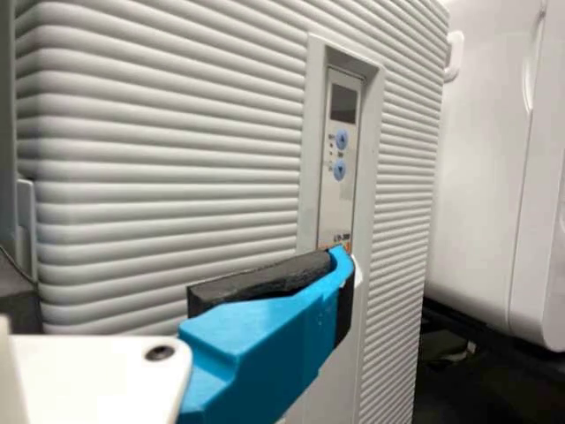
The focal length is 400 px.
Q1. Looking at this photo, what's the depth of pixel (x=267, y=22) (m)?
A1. Approximately 0.187 m.

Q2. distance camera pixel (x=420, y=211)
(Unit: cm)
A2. Approximately 33.3 cm.

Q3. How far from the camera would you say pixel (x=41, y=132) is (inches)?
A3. Approximately 5.4 in.

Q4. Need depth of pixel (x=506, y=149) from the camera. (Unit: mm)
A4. Approximately 335 mm.

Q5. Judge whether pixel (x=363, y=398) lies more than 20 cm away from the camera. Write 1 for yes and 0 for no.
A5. 1

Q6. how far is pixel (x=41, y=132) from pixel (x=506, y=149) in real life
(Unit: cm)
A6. Approximately 33.7 cm.

